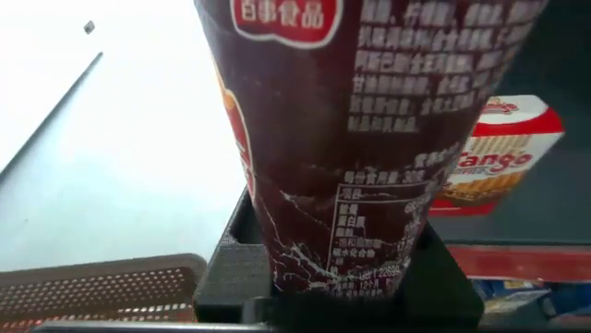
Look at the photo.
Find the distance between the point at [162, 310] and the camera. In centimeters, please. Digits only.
41.8
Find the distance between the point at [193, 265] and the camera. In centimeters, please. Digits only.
38.0
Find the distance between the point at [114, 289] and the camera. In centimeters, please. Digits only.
39.0
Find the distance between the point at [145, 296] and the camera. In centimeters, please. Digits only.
40.1
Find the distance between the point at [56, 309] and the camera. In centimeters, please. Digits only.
40.5
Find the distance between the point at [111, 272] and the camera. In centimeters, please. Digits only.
37.8
